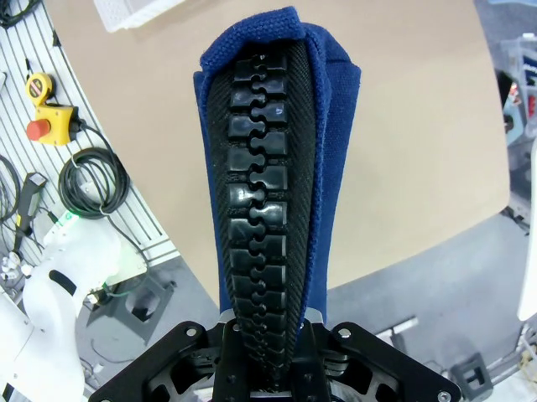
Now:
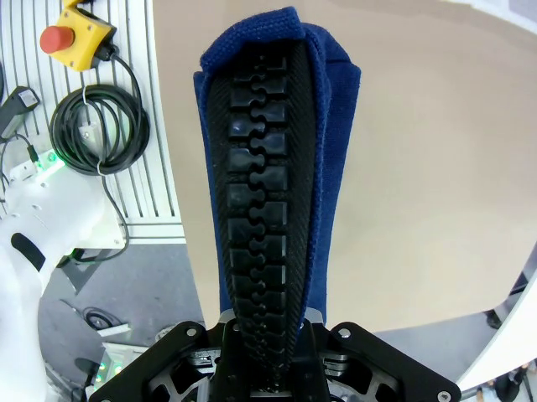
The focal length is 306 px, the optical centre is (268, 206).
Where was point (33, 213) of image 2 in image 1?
[63, 255]
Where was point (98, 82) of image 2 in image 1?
[81, 148]
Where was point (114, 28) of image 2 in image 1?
[76, 107]
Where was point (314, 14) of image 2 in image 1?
[172, 38]
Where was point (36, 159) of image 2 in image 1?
[56, 220]
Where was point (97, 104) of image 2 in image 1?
[86, 164]
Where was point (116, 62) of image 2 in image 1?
[87, 130]
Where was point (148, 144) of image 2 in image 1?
[130, 178]
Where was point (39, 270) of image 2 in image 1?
[72, 294]
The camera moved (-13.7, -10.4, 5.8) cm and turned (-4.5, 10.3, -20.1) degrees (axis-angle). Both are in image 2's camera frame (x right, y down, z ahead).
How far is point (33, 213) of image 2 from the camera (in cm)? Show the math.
In image 1: (63, 255)
Lens distortion: too large to triangulate
Depth ≈ 33.3 cm
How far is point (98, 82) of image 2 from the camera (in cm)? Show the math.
In image 1: (81, 148)
Lens distortion: too large to triangulate
Depth ≈ 39.1 cm
